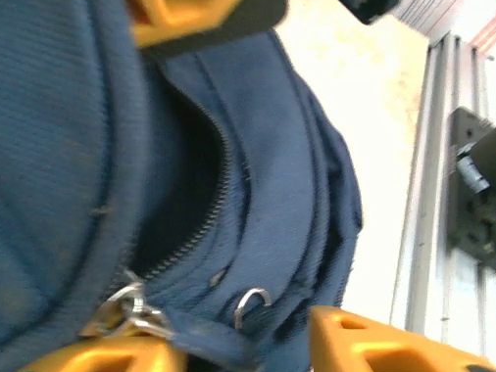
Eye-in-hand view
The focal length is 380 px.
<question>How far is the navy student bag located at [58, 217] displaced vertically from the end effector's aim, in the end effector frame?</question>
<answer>1.5 inches up.</answer>
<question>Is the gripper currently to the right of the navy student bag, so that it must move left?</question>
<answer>Yes.</answer>
